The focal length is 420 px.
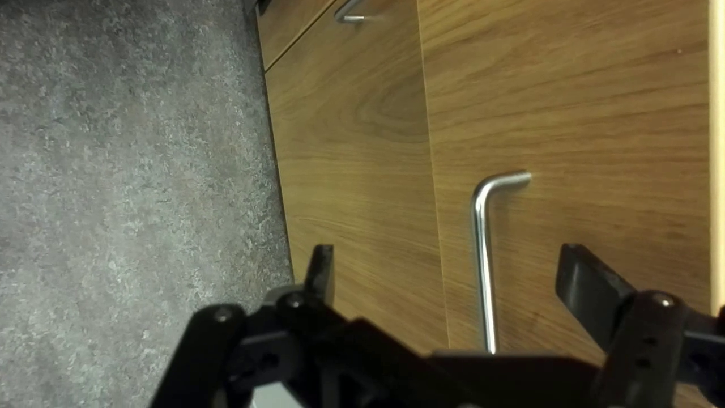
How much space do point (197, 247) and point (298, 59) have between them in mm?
460

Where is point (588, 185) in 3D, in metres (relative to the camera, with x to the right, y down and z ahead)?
(0.089, -0.008, 0.165)

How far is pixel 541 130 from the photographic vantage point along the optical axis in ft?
0.594

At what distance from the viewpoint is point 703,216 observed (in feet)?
0.435

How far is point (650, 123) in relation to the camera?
142 mm

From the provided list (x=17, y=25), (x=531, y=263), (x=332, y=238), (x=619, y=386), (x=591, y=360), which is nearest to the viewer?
(x=619, y=386)

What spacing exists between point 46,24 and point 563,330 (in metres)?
0.898

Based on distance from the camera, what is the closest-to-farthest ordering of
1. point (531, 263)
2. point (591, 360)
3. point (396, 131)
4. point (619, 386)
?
point (619, 386)
point (591, 360)
point (531, 263)
point (396, 131)

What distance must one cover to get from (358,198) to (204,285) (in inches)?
20.92

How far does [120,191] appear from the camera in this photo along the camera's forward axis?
77.1 cm

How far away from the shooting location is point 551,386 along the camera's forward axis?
0.086m

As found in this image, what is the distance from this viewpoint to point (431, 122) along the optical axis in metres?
0.254

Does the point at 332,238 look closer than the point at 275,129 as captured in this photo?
Yes

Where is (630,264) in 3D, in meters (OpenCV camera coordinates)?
(0.100, 0.023, 0.156)

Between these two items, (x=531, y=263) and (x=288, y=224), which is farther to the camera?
(x=288, y=224)

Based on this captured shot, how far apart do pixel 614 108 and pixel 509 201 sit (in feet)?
0.217

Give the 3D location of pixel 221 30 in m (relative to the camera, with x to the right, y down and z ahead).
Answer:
(-0.281, -0.342, 0.818)

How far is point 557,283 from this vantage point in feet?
0.529

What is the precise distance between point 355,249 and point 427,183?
7.53 inches

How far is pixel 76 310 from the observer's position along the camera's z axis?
29.97 inches

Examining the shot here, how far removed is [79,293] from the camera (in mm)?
760

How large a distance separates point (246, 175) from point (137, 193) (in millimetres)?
203

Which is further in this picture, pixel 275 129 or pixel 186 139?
pixel 186 139
